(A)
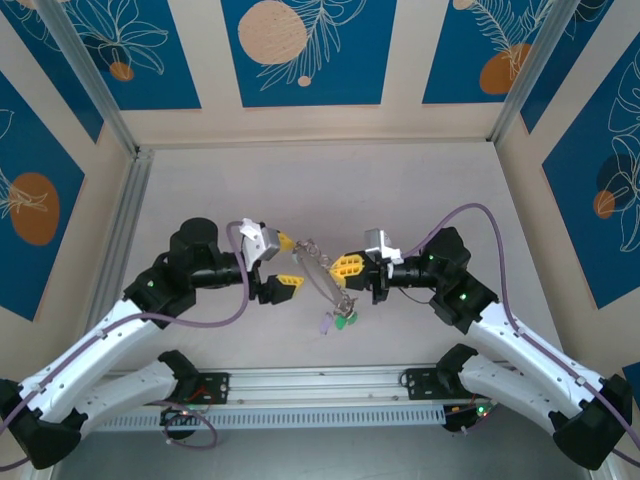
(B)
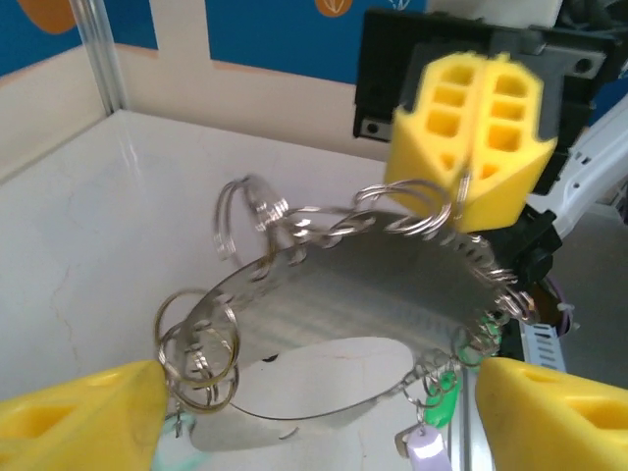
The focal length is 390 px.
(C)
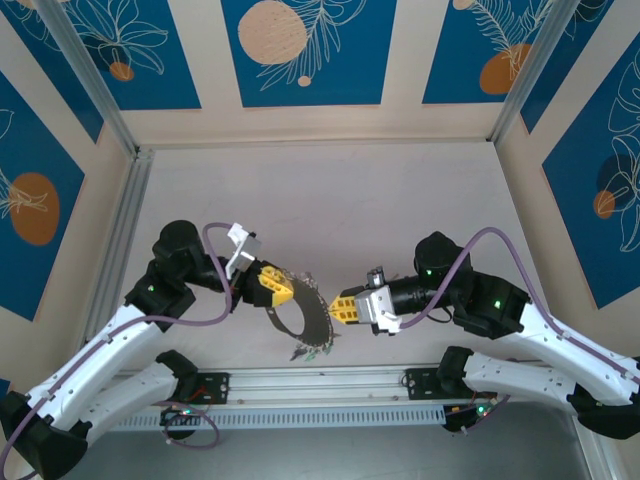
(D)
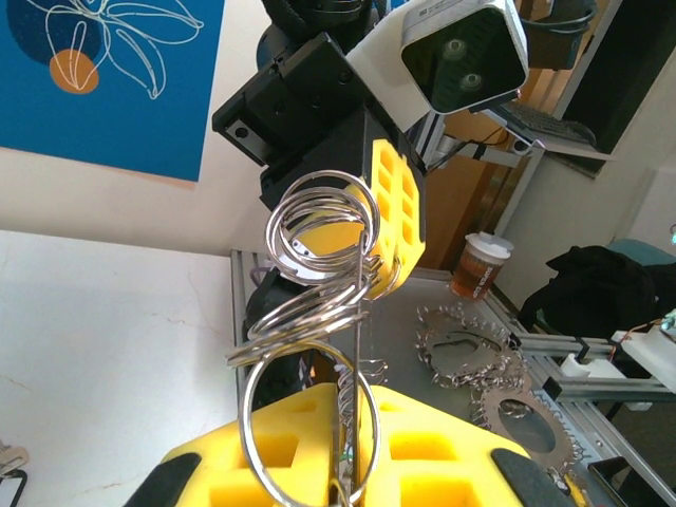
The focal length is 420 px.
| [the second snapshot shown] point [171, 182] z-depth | 64.6 centimeters |
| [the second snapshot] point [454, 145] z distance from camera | 12.0 centimeters |
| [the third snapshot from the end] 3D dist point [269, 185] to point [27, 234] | 35.6 centimeters |
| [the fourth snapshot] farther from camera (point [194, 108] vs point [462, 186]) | point [462, 186] |
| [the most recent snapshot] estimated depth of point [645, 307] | 141.8 centimeters |
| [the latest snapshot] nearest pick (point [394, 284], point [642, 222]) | point [394, 284] |
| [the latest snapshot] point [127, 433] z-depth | 42.3 centimeters |
